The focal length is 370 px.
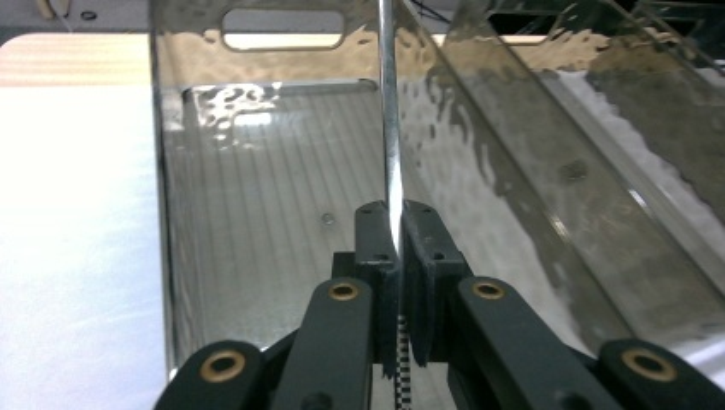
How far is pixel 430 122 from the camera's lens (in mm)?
239

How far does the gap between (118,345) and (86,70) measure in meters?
0.23

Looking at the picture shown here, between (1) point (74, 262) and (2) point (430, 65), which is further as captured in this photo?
(2) point (430, 65)

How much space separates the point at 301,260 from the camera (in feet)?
0.68

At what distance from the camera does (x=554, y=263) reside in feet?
0.53

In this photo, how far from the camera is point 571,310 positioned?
156mm

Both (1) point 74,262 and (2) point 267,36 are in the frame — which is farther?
(2) point 267,36

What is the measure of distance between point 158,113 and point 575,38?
0.37 m

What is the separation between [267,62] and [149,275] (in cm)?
17.0

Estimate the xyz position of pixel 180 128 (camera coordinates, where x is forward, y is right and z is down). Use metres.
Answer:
(0.216, -0.107, -0.045)

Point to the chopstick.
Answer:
[392, 120]

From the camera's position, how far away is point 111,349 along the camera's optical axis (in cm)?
16.5

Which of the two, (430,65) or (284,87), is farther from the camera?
(284,87)

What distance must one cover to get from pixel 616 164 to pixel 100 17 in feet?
4.64

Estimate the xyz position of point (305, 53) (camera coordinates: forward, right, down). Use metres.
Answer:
(0.275, -0.043, -0.113)

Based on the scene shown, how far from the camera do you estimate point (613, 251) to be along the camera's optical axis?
0.19m

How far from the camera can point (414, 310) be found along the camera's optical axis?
0.270 ft

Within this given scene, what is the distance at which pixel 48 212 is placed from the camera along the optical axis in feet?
0.64
